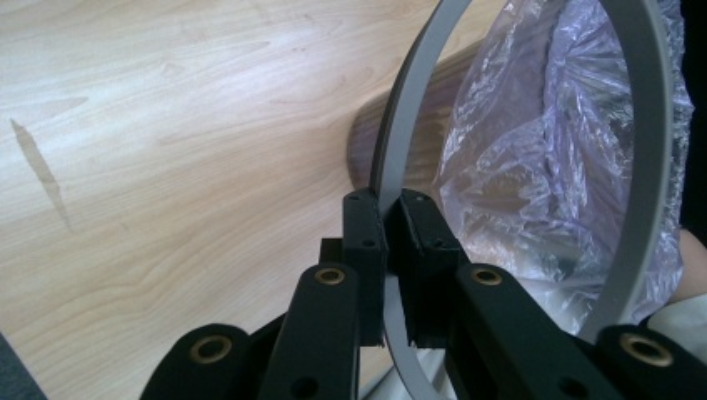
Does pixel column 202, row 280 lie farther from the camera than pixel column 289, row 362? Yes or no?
Yes.
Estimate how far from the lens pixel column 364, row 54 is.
0.440 m.
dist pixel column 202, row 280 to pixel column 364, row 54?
0.315 m.
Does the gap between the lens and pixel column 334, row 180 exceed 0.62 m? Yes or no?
No.
